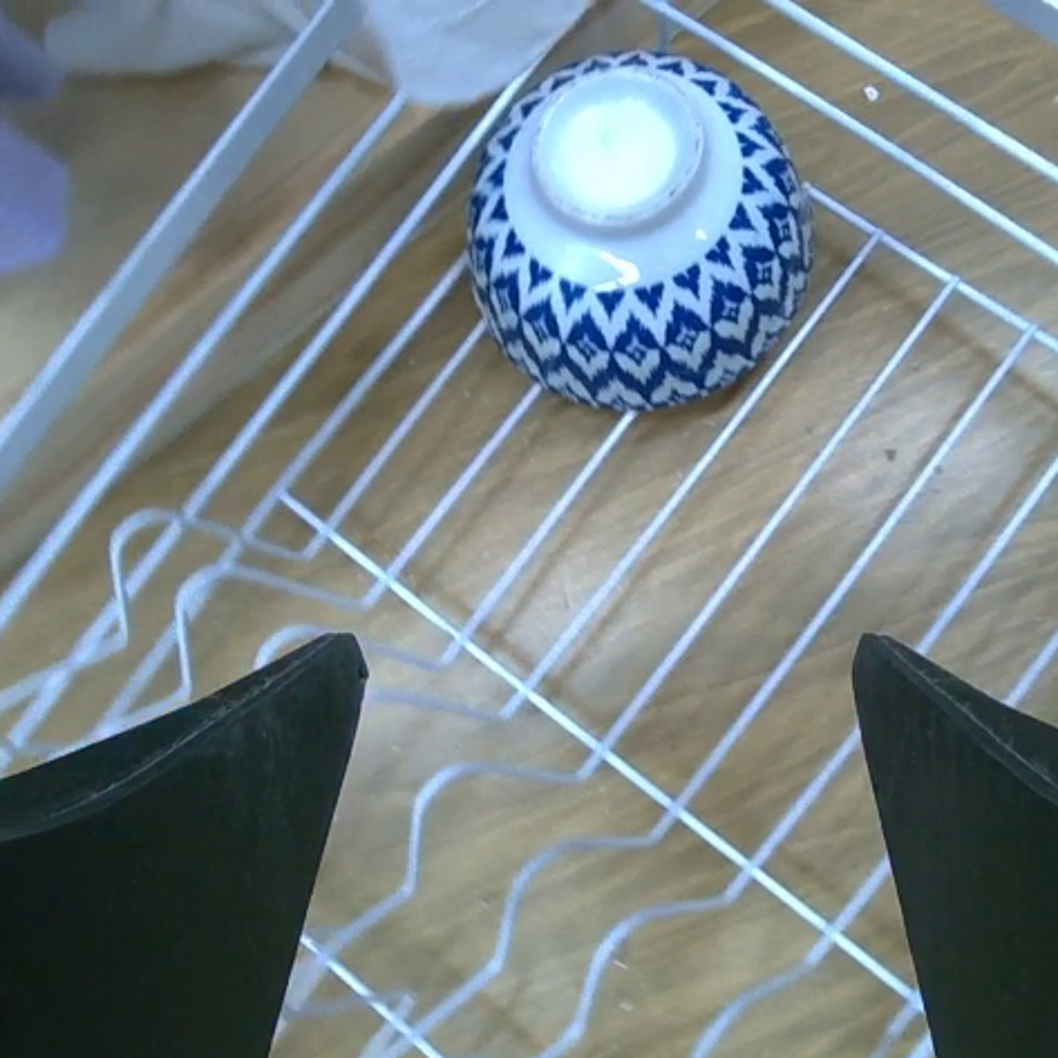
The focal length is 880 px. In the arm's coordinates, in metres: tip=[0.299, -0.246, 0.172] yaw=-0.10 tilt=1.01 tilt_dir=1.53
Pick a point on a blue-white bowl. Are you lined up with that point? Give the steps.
Blue-white bowl: pixel (640, 213)
Going straight down, the gripper lands at: (662, 662)
Offset right in the picture ≈ -0.001 m
Offset up in the picture ≈ 0.120 m
Picture right, in the arm's axes = (cos(yaw), sin(yaw)) = (cos(-0.10), sin(-0.10)) = (0.995, -0.100)
Picture up, in the arm's axes = (-sin(yaw), cos(yaw)) = (0.100, 0.995)
Move = offset right · picture right + offset up · picture up = -0.001 · (0.995, -0.100) + 0.120 · (0.100, 0.995) = (0.011, 0.119) m
Target = tip + move = (0.299, -0.246) + (0.011, 0.119) = (0.310, -0.127) m
Distance to move = √(0.011² + 0.119²) = 0.120 m
Lined up (within 0.02 m)? 0.120 ≥ 0.02, so no
